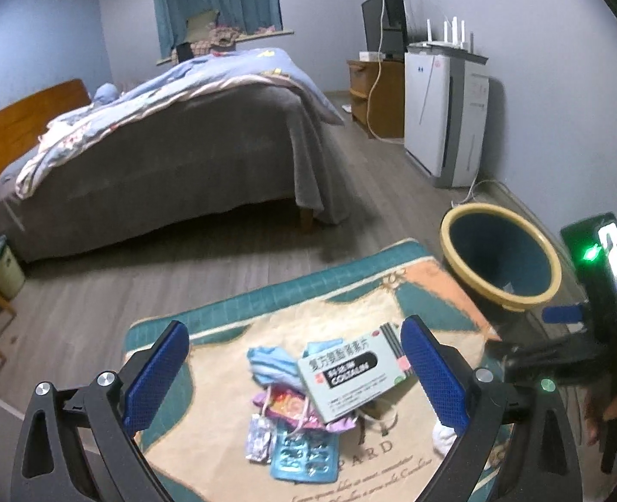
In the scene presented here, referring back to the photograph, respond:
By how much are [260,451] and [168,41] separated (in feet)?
11.784

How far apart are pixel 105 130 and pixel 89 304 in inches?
23.35

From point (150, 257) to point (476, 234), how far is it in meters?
1.000

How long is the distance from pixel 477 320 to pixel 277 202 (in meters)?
0.844

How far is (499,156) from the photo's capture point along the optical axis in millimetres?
857

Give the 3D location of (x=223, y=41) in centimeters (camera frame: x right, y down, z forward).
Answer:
(-90.4, -230.9, 213.3)

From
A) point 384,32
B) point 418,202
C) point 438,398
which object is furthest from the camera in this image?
point 384,32

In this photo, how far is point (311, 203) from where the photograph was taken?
0.695 meters

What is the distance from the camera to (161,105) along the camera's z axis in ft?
1.907

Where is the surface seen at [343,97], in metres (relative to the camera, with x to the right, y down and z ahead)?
(0.413, -1.722, 2.604)

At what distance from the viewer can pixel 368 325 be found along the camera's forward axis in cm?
33.7

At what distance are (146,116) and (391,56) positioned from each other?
4.683 feet

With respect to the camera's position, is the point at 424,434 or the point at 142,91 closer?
the point at 424,434

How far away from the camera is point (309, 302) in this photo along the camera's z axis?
1.199ft

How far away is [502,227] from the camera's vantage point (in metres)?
0.455

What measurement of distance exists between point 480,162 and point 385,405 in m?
1.188

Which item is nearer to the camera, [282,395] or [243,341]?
[282,395]

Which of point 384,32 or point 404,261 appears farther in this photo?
point 384,32

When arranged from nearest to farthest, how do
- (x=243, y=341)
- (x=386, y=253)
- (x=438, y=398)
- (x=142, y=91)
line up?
(x=438, y=398) < (x=243, y=341) < (x=386, y=253) < (x=142, y=91)

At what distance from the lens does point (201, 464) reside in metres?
0.207

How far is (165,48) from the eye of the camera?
6.802ft

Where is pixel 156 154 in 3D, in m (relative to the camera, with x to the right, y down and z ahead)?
(-0.440, -0.281, 0.644)

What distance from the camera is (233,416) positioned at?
25.7 centimetres
